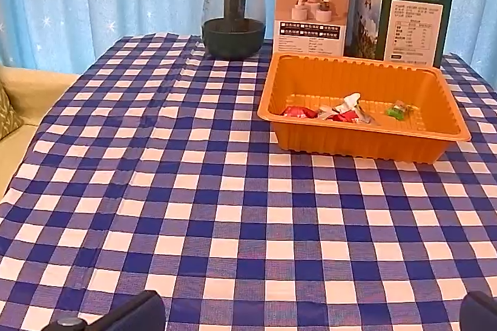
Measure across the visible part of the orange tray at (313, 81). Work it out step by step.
Actual size ≈ 27.3 cm
Edge pixels: (261, 99), (463, 117)
Size in the image = sqrt((463 - 261)^2 + (117 - 99)^2) = 203 px
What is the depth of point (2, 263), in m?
0.381
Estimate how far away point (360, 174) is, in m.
0.572
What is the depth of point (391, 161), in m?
0.602
